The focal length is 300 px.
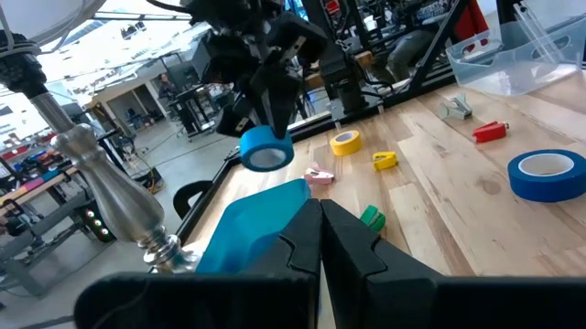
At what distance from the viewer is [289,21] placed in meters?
0.310

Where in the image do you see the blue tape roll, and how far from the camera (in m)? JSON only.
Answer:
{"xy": [266, 150], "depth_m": 0.331}

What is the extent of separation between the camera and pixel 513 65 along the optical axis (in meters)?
0.489

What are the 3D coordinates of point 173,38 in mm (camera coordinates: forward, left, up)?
(4309, 1781, 1881)

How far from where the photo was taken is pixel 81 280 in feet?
9.349

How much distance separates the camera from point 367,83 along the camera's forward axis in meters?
0.811

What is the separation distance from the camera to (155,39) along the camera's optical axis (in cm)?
424.3

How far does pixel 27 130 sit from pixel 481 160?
185.48 inches

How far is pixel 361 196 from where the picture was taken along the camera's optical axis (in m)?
0.417

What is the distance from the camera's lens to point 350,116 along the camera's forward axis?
718 mm

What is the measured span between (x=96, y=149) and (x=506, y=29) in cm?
80.1

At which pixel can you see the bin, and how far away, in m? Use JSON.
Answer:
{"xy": [249, 228], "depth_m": 0.463}

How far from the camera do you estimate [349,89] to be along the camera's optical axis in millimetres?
714

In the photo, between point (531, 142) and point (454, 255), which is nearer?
point (454, 255)

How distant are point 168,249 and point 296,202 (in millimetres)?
181

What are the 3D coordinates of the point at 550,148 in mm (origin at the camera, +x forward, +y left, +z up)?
(339, -296, 22)

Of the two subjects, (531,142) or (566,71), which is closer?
(531,142)

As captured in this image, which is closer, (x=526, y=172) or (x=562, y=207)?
(x=562, y=207)

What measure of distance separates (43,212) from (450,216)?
4.234 metres
